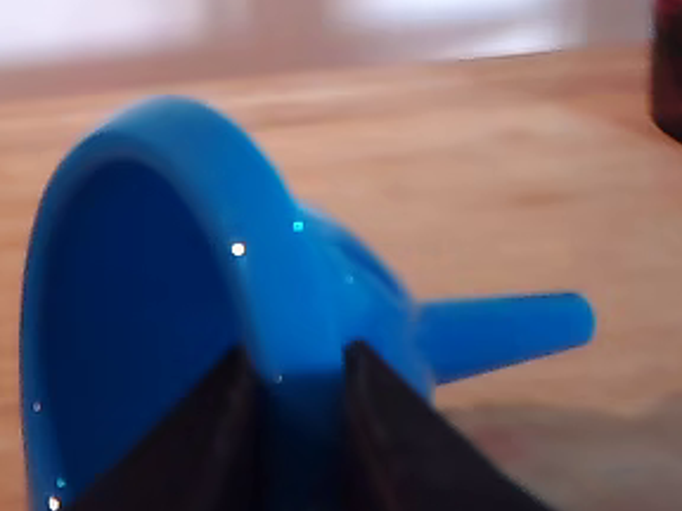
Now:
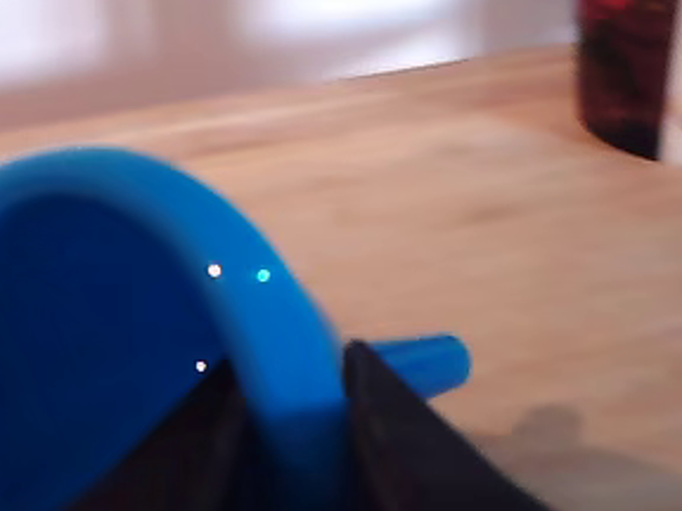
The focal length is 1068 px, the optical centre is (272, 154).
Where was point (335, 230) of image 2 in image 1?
[380, 204]
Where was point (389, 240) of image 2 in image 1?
[431, 217]
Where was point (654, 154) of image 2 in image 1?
out of view
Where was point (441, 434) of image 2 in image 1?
on the gripper
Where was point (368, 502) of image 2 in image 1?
on the gripper
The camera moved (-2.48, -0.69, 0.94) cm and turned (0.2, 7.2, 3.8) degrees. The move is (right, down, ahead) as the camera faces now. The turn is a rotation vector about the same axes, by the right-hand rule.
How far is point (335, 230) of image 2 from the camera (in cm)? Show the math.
Match in image 1: (380, 204)
Lens distortion: small
Without the rotation = (380, 204) rotated by (-0.2, -7.2, -3.8) degrees = (249, 205)
Shift in x = 249 - 335 = -86 px
Pixels from centre = 249 - 272 = -23 px
Depth = (focal length * move right - pixels from centre * move ahead) / shift = (1068 * (-2.48) - (-23) * 0.94) / (-86) = (-2648.64 - (-21.62)) / (-86) = -2627.02 / (-86) = 30.5 cm
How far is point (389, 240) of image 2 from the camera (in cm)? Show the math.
Match in image 1: (431, 217)
Lens distortion: small
Without the rotation = (431, 217) rotated by (-0.2, -7.2, -3.8) degrees = (300, 214)
Shift in x = 300 - 389 = -89 px
Pixels from centre = 300 - 272 = 28 px
Depth = (focal length * move right - pixels from centre * move ahead) / shift = (1068 * (-2.48) - 28 * 0.94) / (-89) = (-2648.64 - 26.32) / (-89) = -2674.96 / (-89) = 30.1 cm
